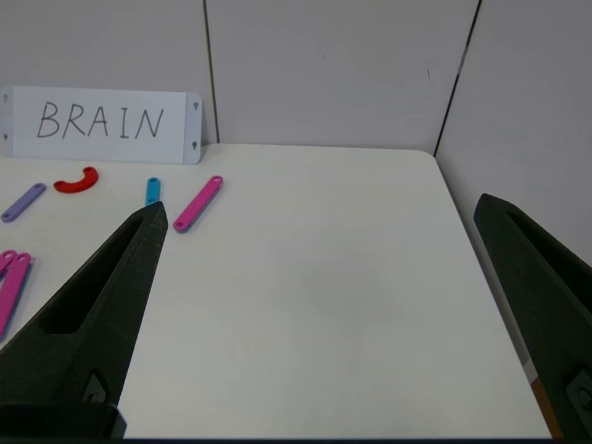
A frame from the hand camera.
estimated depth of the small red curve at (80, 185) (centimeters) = 62
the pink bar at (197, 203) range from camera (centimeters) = 58
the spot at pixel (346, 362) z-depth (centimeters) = 41
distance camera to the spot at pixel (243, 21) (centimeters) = 60
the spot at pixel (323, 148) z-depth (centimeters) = 72
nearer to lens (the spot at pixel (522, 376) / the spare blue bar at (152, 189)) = spot at pixel (522, 376)
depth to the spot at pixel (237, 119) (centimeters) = 70
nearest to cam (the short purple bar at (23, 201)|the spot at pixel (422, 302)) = spot at pixel (422, 302)
